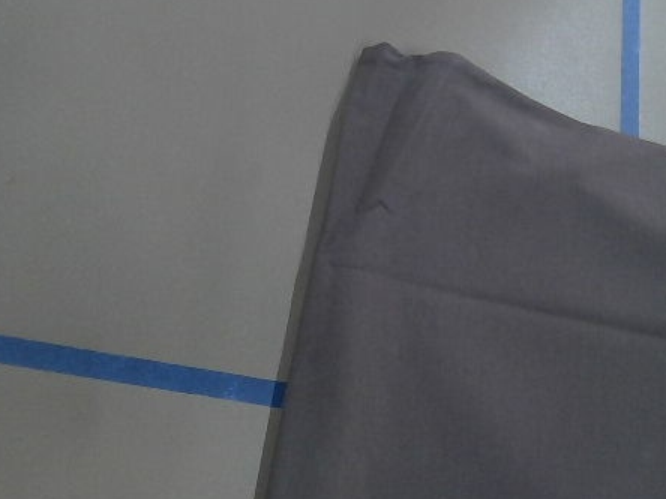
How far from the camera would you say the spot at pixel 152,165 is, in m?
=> About 0.296 meters from the camera.
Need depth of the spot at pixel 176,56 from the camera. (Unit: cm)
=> About 31.4 centimeters from the camera.
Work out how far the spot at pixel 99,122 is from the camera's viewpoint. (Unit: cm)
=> Depth: 29.9 centimeters.
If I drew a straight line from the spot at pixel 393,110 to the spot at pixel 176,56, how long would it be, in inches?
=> Somewhere around 3.9 inches.
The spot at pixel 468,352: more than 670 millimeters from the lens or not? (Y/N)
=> N.
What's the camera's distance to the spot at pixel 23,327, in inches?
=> I'd say 10.6 inches.
